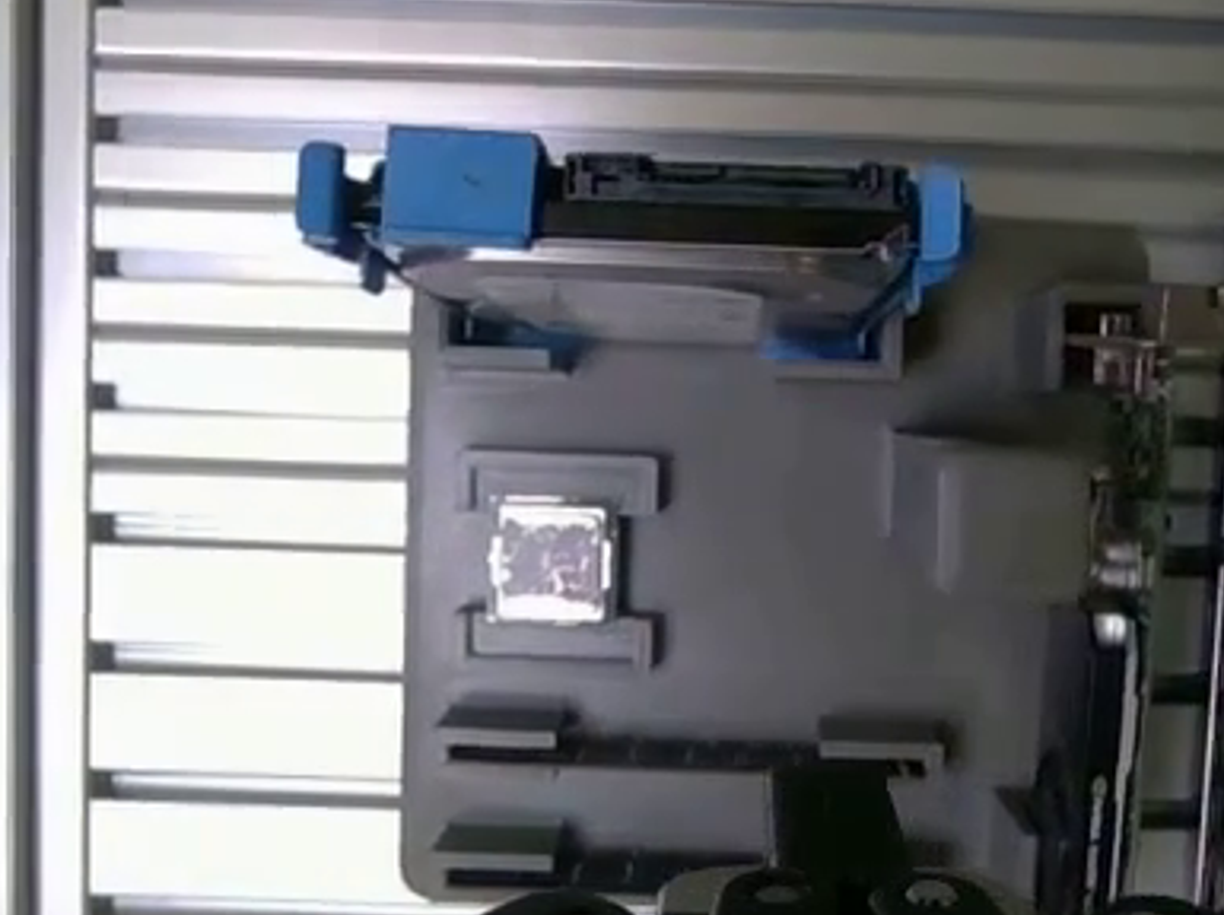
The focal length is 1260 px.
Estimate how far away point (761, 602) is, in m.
0.369
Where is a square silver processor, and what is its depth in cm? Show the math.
Pixel: (548, 541)
Edge pixels: (488, 560), (615, 560)
Apparent size = 615 - 488 = 127 px
True size ≈ 3.6 cm
Distance = focal length × true size / apparent size = 1260 × 3.6 / 127 = 35.7 cm
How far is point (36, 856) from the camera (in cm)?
38.2
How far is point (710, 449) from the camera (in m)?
0.367
